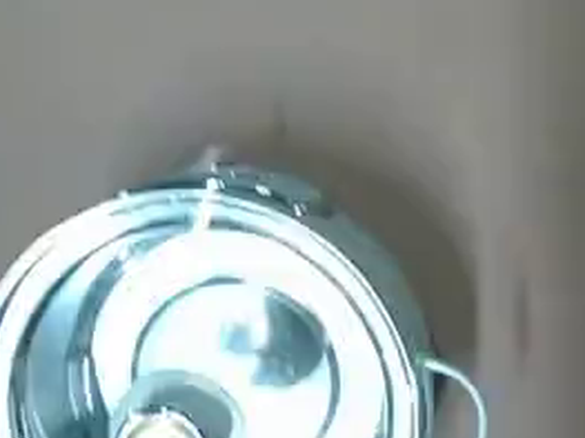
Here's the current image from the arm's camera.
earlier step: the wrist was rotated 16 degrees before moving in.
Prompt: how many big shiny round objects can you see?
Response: there's just one.

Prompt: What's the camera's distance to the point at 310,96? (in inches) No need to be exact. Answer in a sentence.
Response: Seen from the camera, the point at 310,96 lies at a depth of 23 inches.

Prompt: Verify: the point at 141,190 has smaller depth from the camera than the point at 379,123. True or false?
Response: true

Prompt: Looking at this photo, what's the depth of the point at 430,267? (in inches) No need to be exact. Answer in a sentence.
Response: In camera coordinates, the point at 430,267 has a depth of 22 inches.

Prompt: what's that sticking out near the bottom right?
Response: a thin, pale curved wire or loop

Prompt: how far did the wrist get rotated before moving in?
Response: 16 degrees

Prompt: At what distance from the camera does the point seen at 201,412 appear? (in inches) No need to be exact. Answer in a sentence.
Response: The distance between the lens and the point seen at 201,412 is 17 inches.

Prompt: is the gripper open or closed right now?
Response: can't tell, the gripper's fingers aren't in view.

